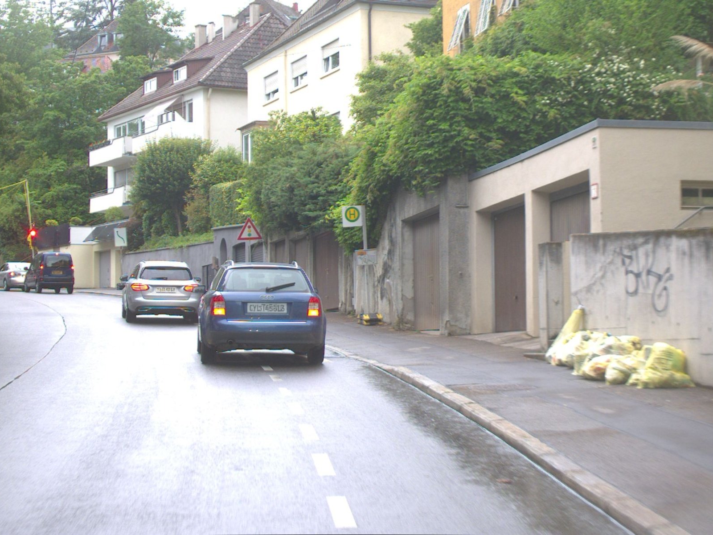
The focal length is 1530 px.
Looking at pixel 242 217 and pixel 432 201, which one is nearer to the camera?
pixel 432 201

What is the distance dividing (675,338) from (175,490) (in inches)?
305

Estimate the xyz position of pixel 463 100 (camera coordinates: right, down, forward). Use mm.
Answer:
(1927, -3002, 27570)

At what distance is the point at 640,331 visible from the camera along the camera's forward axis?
679 inches

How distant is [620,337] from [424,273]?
49.6 ft

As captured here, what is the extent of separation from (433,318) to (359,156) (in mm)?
7317

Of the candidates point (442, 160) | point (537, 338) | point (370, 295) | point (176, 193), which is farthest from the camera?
point (176, 193)

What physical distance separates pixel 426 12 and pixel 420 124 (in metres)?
32.6

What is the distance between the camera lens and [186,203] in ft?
228

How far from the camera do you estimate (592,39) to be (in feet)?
94.4

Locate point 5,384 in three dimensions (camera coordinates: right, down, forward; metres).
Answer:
(-3.97, 1.31, 17.21)

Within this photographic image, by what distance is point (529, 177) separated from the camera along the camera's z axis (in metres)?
25.1

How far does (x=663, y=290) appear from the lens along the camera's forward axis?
16443mm

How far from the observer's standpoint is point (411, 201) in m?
32.4

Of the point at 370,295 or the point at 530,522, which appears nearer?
the point at 530,522

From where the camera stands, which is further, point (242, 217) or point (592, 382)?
point (242, 217)

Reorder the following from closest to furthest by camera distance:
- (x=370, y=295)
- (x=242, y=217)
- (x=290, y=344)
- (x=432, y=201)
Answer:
1. (x=290, y=344)
2. (x=432, y=201)
3. (x=370, y=295)
4. (x=242, y=217)

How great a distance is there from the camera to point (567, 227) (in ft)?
79.2

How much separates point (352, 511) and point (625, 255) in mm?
9641

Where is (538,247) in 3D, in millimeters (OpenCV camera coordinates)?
(3010, -325, 25328)

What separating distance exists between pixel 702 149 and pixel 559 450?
37.6ft

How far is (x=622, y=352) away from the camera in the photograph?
16.5 metres

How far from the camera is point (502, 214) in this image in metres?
27.6
